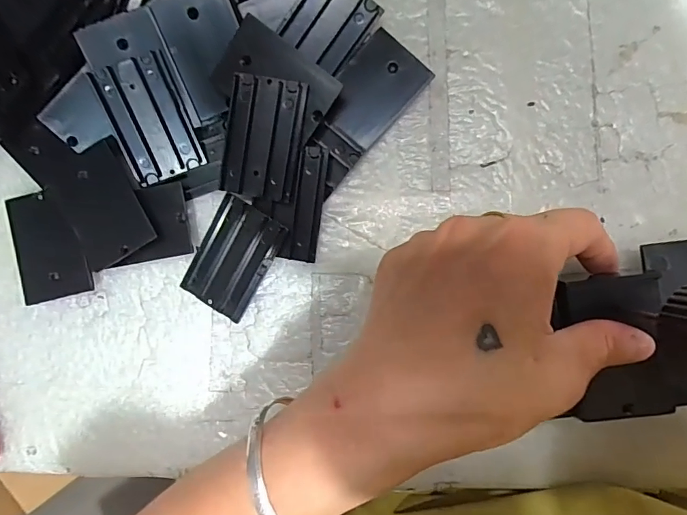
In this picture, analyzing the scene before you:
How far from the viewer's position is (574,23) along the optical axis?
0.708ft

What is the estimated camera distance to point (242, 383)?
0.223 metres

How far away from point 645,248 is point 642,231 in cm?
2.1

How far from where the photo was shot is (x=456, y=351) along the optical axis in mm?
138

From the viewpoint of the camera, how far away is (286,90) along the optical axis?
0.201 meters

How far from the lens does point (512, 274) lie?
0.475ft

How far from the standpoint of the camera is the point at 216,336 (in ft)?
0.738

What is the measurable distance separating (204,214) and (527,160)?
0.538 ft

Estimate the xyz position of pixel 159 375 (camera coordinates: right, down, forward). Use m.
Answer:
(-0.093, 0.060, 0.225)

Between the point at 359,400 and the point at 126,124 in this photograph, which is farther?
the point at 126,124

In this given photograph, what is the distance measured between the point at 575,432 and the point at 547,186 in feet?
0.387

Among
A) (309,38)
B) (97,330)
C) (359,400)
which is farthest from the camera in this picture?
(97,330)

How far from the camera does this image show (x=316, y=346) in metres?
0.221

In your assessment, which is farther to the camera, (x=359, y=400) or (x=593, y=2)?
(x=593, y=2)

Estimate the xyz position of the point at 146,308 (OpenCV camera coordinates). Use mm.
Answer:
(-102, 27, 228)

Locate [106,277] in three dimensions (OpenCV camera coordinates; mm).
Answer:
(-123, 10, 229)

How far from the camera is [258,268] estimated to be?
21.6 cm

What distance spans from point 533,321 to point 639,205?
0.373ft

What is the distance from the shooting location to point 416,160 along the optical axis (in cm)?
22.1

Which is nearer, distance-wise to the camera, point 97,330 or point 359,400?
point 359,400

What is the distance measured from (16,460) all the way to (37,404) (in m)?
0.033

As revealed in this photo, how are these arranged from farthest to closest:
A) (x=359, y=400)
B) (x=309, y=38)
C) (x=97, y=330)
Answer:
(x=97, y=330) → (x=309, y=38) → (x=359, y=400)

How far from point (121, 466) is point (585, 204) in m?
0.265
